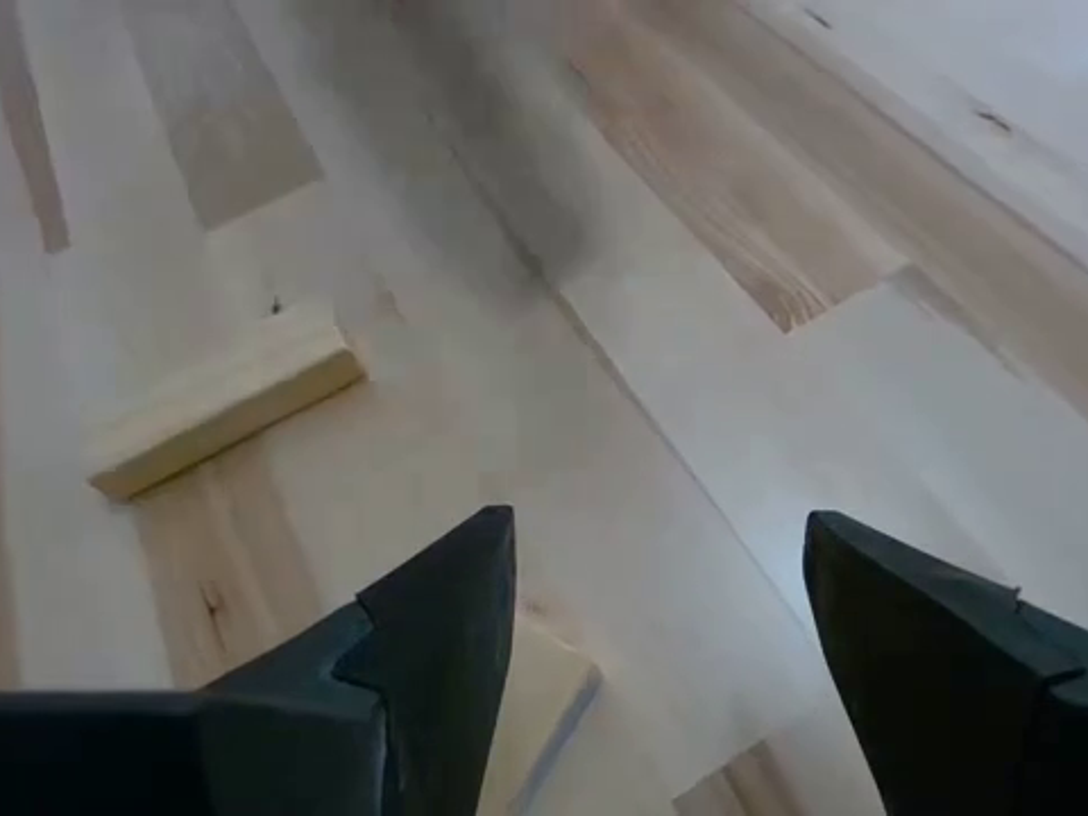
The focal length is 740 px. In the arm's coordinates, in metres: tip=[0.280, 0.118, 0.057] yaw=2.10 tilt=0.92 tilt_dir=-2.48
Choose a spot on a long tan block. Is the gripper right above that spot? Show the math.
Long tan block: at (227, 397)
Going straight down, the gripper lands at: (695, 643)
Gap right in the picture ≈ -0.119 m
Gap up in the picture ≈ 0.064 m
Picture right, in the arm's axes = (cos(yaw), sin(yaw)) = (cos(2.10), sin(2.10)) = (-0.505, 0.863)
Picture up, in the arm's axes = (-sin(yaw), cos(yaw)) = (-0.863, -0.505)
Move = gap right · picture right + gap up · picture up = -0.119 · (-0.505, 0.863) + 0.064 · (-0.863, -0.505) = (0.005, -0.135) m
Goal = tip + move = (0.280, 0.118) + (0.005, -0.135) = (0.285, -0.017) m
Distance to move = √(0.005² + (-0.135)²) = 0.135 m
Lined up (within 0.02 m)? 0.135 ≥ 0.02, so no
